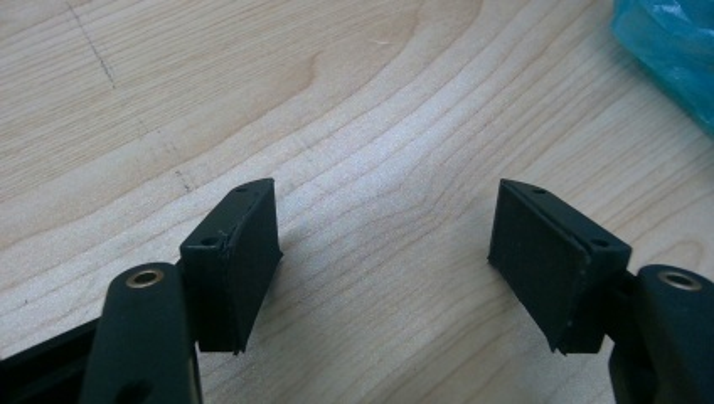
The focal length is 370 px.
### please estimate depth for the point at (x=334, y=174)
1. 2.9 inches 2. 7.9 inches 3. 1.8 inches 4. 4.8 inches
4. 4.8 inches

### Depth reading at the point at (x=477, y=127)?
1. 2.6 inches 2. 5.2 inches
2. 5.2 inches

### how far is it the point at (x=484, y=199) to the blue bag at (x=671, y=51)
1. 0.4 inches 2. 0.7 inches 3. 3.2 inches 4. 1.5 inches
3. 3.2 inches

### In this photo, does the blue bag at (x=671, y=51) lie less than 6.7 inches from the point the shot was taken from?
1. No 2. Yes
2. Yes

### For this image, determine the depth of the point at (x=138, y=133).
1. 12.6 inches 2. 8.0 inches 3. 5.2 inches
3. 5.2 inches

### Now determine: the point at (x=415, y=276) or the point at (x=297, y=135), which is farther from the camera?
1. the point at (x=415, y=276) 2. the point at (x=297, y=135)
2. the point at (x=297, y=135)

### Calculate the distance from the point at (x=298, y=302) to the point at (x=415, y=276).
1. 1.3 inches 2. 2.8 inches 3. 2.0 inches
1. 1.3 inches

